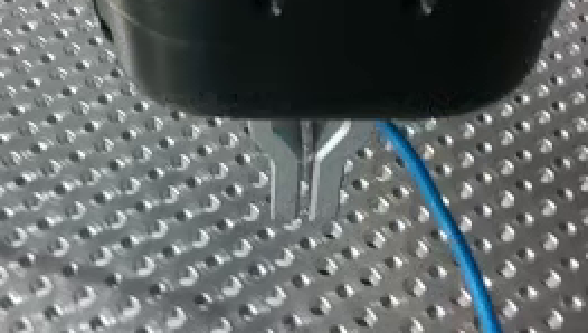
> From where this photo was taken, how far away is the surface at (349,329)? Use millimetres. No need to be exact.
The depth is 295 millimetres.
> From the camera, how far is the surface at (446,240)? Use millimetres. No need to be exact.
About 325 millimetres from the camera.
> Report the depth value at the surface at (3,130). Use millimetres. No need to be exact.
Roughly 339 millimetres.
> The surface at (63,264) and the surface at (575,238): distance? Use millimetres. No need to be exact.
It's about 240 millimetres.
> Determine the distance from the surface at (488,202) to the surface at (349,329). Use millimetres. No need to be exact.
roughly 100 millimetres
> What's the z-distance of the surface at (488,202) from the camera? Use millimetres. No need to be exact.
The depth is 341 millimetres.
